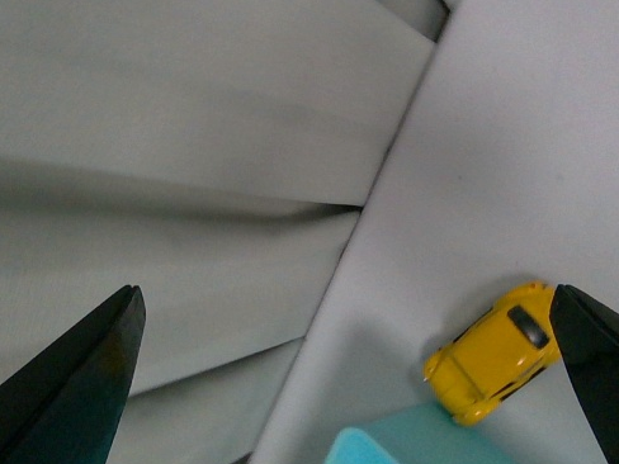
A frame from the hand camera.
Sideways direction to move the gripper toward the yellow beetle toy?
Right.
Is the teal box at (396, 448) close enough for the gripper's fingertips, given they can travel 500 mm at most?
Yep.
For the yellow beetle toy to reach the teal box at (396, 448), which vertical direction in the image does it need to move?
Down.
